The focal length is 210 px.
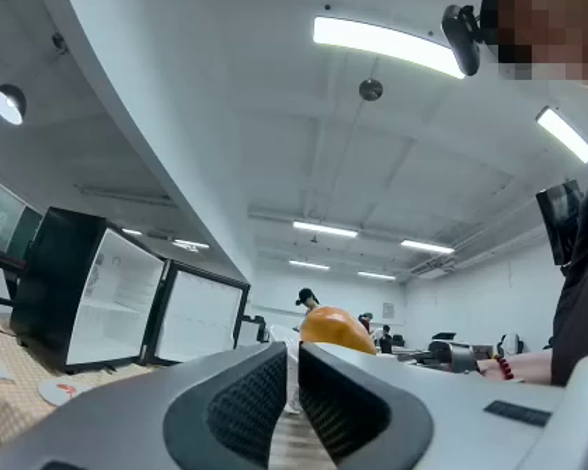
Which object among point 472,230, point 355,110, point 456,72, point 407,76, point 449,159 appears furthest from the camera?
point 472,230

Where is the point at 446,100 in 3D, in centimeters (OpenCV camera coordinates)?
(211.5, -185.8, 226.5)

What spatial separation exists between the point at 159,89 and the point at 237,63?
1.34 meters

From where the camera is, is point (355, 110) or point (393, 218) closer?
point (355, 110)

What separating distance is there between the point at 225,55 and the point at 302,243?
5.09 m

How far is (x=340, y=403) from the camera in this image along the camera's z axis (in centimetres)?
6.9

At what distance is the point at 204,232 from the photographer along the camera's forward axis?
3.45m

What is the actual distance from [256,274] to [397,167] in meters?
5.06

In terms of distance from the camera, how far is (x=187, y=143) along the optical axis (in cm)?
220.4

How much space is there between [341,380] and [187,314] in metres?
0.99

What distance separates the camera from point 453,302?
5.40 meters

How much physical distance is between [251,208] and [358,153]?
300.4 centimetres

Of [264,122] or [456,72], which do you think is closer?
[456,72]

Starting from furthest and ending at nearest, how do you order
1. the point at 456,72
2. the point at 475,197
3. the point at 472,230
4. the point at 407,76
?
the point at 472,230, the point at 475,197, the point at 407,76, the point at 456,72

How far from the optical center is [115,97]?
3.493 ft

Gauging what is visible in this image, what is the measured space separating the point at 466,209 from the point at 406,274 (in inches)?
121.54

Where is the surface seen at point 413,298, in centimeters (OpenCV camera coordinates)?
(420.2, 221.6, 673.9)

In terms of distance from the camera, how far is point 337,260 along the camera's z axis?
6.67 meters

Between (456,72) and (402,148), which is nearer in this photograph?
(456,72)

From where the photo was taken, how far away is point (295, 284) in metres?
6.64

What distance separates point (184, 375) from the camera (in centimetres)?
6.5

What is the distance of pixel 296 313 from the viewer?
20.440ft

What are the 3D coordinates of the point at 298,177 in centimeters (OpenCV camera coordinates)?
(8.8, -116.8, 419.3)
